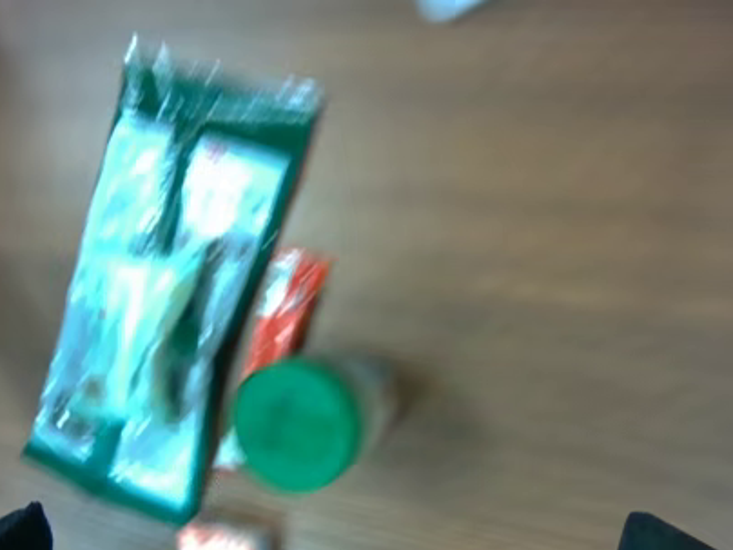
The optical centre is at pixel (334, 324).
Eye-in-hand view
in camera coordinates (x right, y down, z forward), what is the position of the green packet? use meters. Answer: (-0.079, -0.114, 0.368)
